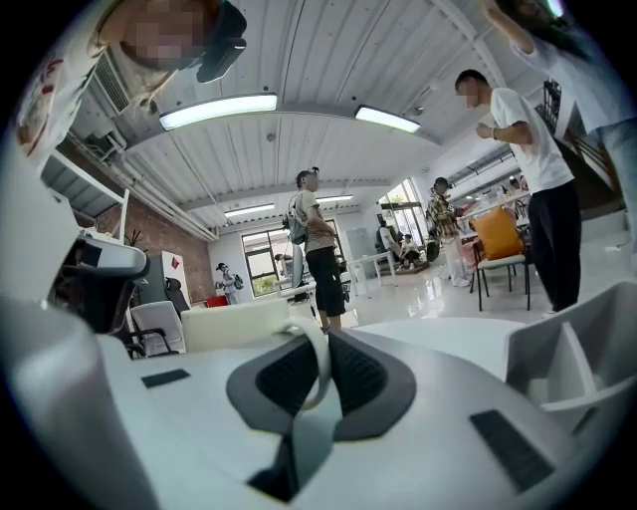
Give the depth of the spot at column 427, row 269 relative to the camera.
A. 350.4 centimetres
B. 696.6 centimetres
A
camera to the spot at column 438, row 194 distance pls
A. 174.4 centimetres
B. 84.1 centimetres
A
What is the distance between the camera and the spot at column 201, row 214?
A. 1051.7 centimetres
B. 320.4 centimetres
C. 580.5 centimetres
B
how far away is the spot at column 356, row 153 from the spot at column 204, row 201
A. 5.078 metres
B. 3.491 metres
B
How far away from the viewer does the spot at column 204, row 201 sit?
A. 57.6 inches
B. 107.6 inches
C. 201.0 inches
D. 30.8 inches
B
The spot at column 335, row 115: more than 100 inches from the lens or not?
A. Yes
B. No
B
